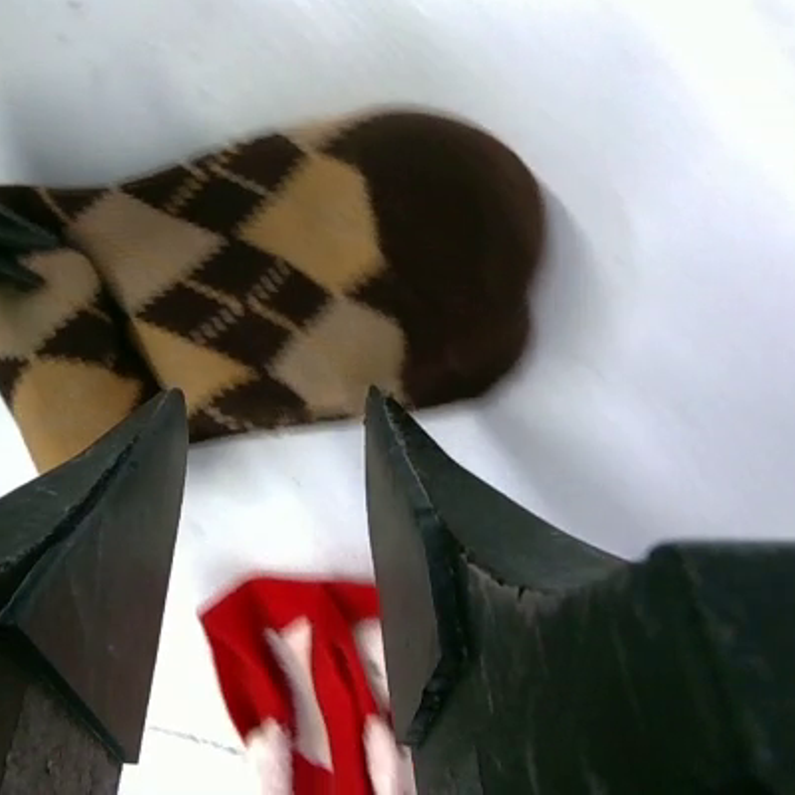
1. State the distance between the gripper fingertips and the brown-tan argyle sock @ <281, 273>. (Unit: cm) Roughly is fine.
6
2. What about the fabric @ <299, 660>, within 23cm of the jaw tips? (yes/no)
Yes
